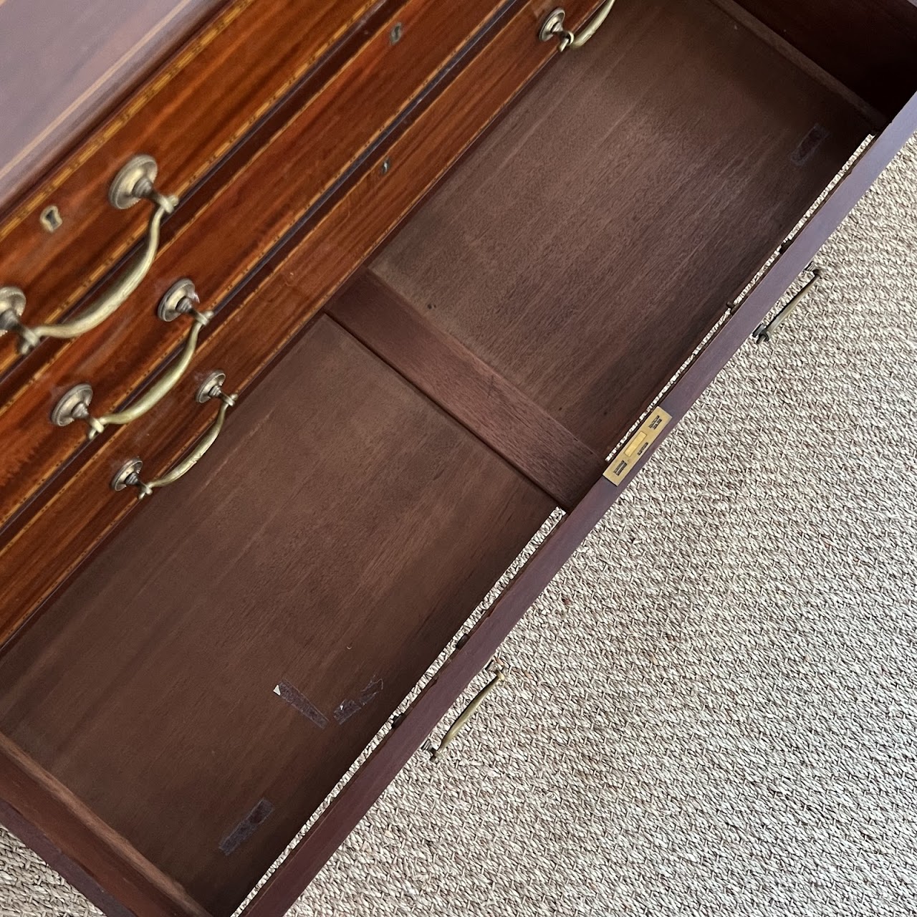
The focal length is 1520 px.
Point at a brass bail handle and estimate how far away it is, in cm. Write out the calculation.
Position in the image: (161, 386)
Edges: (55, 425), (200, 300)
Size in the image = √((200 - 55)² + (425 - 300)²) = 191 px
True size ≈ 12.5 cm
Depth = focal length × true size / size in the image = 1520 × 12.5 / 191 = 99.5 cm
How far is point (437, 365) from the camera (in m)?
1.301
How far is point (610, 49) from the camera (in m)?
1.400
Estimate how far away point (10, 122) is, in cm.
82.4
